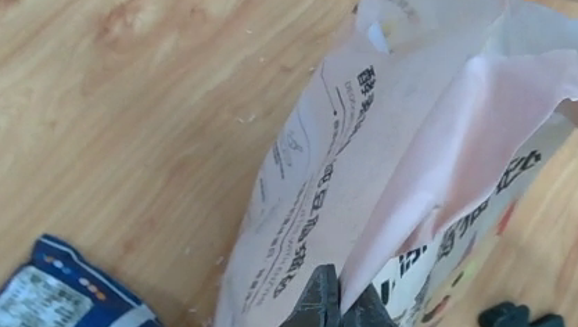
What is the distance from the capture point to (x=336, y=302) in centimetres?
11.5

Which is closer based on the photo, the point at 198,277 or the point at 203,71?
the point at 198,277

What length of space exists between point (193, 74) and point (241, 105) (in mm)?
42

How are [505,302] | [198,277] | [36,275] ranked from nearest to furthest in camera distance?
[36,275] < [198,277] < [505,302]

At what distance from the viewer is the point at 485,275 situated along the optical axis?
1.489 feet

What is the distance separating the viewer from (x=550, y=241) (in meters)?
0.48

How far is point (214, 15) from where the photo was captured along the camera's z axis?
0.47 m

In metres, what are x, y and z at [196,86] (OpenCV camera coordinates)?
(-0.066, -0.055, 0.448)

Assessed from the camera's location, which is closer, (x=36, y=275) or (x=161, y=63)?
(x=36, y=275)

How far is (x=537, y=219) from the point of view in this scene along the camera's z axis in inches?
18.88

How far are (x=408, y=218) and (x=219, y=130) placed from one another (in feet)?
1.05

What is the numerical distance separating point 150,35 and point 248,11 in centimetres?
7.7

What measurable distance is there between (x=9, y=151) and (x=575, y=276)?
17.13 inches

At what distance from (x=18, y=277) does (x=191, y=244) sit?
0.11 m

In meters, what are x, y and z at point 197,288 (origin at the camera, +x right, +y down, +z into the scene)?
(-0.060, 0.085, 0.405)

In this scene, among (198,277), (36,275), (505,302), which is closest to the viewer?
(36,275)

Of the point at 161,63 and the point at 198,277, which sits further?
the point at 161,63

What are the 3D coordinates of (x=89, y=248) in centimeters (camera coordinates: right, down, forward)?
(-12.8, 5.6, 39.8)

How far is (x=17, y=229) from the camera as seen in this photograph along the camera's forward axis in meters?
0.39

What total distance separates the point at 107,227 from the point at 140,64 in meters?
0.12

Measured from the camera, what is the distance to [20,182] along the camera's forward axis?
0.40 metres

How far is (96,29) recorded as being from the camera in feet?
1.46

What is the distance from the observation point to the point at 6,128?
410mm
